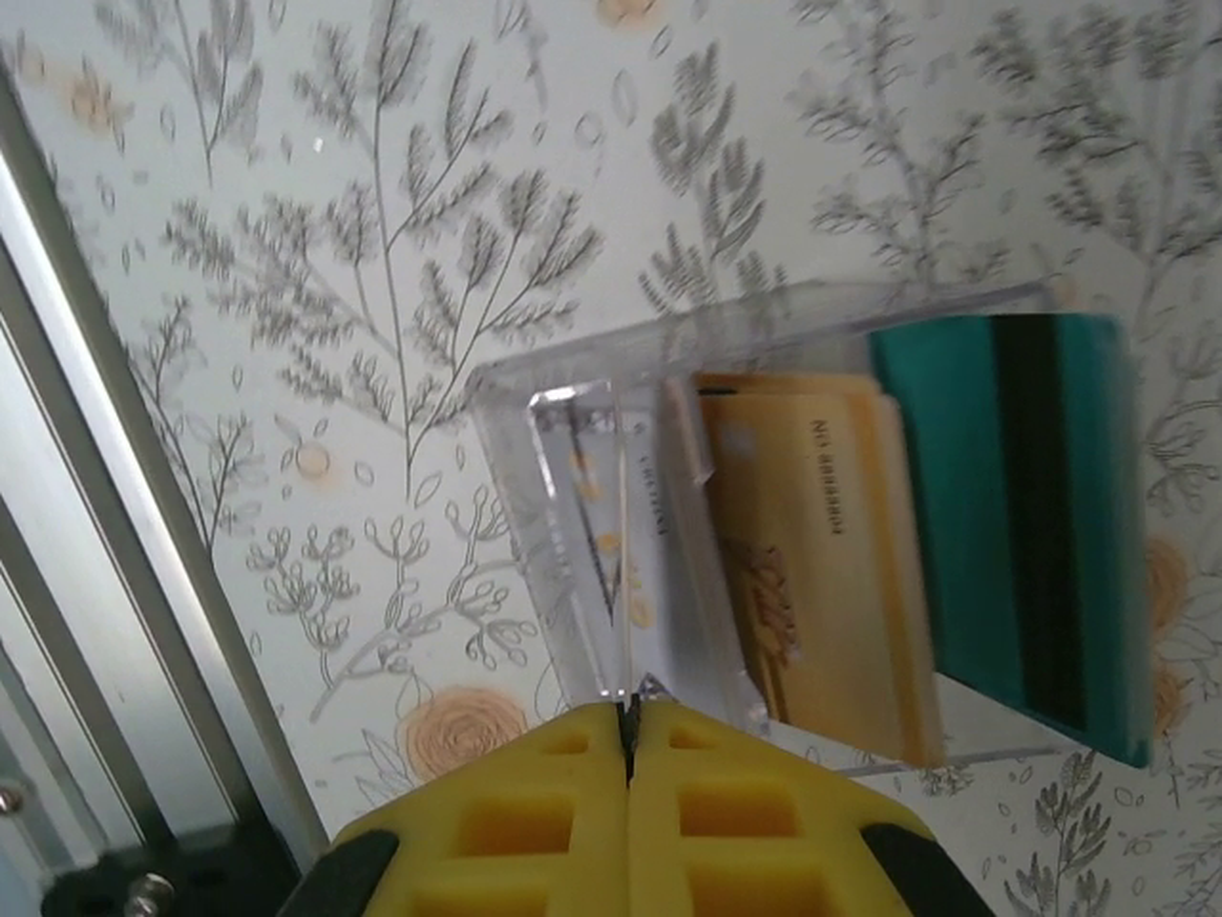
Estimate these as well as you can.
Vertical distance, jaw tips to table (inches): 4
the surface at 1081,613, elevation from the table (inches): 3
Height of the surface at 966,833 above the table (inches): 0
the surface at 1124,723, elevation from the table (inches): 3
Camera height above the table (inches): 8
